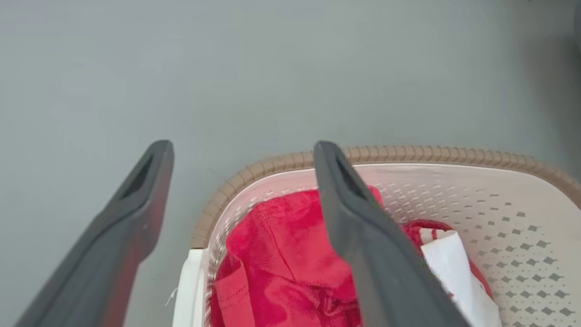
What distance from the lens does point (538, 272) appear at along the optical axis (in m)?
0.297

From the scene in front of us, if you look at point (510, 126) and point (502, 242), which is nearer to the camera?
point (502, 242)

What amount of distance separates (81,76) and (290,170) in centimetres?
27.0

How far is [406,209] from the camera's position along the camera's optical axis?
1.071 feet

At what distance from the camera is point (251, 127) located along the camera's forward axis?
1.247 ft

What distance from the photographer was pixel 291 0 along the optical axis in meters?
0.448

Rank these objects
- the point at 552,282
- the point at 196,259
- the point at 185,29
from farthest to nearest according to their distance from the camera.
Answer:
1. the point at 185,29
2. the point at 552,282
3. the point at 196,259

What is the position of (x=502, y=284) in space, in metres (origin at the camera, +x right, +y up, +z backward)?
(0.171, -0.098, -0.327)

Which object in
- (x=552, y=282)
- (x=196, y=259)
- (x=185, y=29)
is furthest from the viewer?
(x=185, y=29)

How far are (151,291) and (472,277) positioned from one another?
0.881 ft

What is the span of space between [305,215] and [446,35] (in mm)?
356

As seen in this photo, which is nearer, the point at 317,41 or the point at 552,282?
the point at 552,282

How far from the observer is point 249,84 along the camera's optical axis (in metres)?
0.396

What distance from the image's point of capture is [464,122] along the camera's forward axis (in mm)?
449

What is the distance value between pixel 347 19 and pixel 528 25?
10.58 inches

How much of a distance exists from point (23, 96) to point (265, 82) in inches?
10.29

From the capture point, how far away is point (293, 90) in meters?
0.407

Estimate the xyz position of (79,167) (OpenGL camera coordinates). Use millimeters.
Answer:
(-206, -5, -323)

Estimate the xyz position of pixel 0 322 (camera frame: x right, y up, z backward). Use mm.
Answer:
(-243, -137, -271)

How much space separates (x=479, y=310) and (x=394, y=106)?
0.218 metres

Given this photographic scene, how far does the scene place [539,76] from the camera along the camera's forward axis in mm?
502

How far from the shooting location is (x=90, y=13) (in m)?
0.373

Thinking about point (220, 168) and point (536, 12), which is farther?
point (536, 12)
